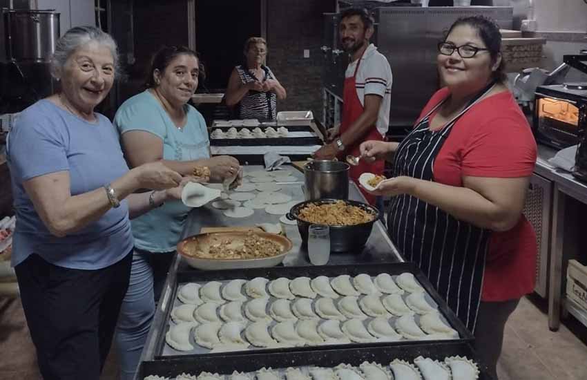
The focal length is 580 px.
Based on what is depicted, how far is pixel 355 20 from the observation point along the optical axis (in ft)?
12.2

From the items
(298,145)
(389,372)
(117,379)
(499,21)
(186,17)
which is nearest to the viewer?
(389,372)

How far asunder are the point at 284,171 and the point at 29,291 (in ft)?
6.11

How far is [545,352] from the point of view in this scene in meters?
3.26

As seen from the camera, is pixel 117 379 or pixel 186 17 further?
pixel 186 17

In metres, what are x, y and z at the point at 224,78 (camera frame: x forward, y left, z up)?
(9.91, 1.17, 1.90)

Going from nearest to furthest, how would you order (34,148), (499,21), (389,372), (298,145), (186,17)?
(389,372) → (34,148) → (298,145) → (499,21) → (186,17)

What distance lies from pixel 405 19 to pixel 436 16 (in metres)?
0.27

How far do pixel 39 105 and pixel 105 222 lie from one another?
1.39 feet

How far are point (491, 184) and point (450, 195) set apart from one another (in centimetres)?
12

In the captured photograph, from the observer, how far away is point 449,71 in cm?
188

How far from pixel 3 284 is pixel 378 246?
2002 mm

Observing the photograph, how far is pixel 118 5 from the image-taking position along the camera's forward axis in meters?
8.77

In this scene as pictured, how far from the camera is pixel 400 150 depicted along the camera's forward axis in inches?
86.9

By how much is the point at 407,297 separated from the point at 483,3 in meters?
4.62

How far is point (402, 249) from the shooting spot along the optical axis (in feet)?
6.97

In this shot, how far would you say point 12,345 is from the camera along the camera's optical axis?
3.35 meters

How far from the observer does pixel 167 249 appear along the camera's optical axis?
8.13 ft

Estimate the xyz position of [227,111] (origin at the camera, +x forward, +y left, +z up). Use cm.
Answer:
(578, 66, 78)

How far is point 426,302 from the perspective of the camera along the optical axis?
1685 millimetres

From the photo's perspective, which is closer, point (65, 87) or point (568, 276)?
point (65, 87)

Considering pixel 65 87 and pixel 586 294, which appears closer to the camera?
pixel 65 87

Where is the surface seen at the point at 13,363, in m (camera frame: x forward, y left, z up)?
(3.16, 1.53, -0.94)
